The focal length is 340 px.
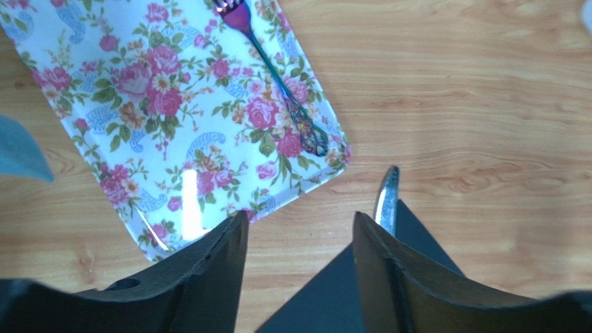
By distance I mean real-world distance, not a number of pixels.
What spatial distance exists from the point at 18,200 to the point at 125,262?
109 mm

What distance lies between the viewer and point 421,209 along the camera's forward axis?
349mm

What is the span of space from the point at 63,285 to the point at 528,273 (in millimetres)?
473

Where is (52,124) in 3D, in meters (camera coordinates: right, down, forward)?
(-0.220, -0.038, 0.312)

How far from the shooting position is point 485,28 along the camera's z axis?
0.349 m

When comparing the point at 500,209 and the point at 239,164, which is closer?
the point at 239,164

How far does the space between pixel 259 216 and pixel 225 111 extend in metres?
0.103

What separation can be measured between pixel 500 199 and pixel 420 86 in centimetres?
14.7

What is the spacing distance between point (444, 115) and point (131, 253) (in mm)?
335

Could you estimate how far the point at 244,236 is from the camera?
136mm

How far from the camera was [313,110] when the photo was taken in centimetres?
33.3

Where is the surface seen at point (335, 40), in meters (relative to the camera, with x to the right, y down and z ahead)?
(0.038, -0.122, 0.335)

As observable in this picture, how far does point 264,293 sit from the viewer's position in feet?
1.103

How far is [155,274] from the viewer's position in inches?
3.20

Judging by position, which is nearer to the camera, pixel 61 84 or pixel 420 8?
pixel 61 84

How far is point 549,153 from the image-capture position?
360mm

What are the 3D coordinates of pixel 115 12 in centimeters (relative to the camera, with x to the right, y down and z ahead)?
(-16.1, -13.7, 31.2)

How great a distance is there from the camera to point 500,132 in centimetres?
35.4

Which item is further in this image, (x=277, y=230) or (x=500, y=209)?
(x=500, y=209)

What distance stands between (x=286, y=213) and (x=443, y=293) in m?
0.272

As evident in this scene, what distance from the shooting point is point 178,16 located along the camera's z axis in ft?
1.040
